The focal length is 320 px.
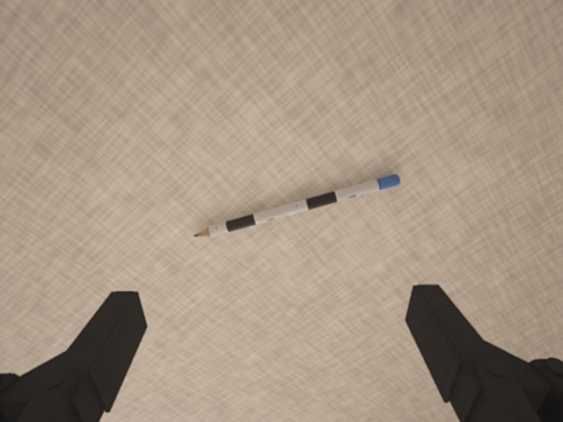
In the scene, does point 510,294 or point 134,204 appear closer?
point 134,204

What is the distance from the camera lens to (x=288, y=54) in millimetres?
164

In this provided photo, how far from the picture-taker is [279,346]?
0.26m

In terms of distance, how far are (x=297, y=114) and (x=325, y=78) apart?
23 millimetres

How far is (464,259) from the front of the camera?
23.0 cm

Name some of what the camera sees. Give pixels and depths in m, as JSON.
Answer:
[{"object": "pen", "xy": [301, 206], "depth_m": 0.196}]

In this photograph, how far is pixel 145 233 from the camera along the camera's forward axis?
206mm

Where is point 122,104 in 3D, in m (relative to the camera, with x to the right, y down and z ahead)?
(-0.084, -0.057, 0.170)

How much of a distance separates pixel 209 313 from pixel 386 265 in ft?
0.44

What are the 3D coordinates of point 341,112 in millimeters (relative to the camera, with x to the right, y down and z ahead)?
(33, -54, 178)

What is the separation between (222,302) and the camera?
23.6cm

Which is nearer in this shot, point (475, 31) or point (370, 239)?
point (475, 31)

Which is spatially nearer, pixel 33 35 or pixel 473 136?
pixel 33 35

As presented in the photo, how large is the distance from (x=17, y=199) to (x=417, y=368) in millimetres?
325

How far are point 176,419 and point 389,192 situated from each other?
0.912 feet

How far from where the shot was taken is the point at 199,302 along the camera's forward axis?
0.23 meters

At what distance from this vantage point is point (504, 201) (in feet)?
0.69

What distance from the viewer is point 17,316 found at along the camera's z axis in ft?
0.76
